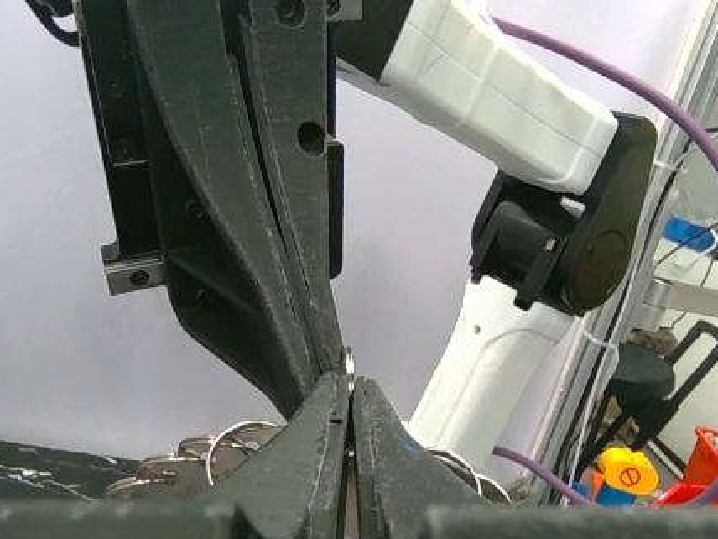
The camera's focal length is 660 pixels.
distance camera the spot at pixel column 57, row 103
=> About 62.5 cm.
Estimate depth: the spot at pixel column 306, row 309.
=> About 16.8 cm.
Could you estimate how much farther the spot at pixel column 579, row 439 is from the camera than the spot at pixel column 482, row 103?
=> About 43.5 cm.
Could you estimate how far the spot at pixel column 89, row 296 is from the camera?
=> About 68.4 cm.
Does the spot at pixel column 688, row 423 or the spot at pixel column 433, row 501 sit farther from the camera?
=> The spot at pixel column 688, row 423.
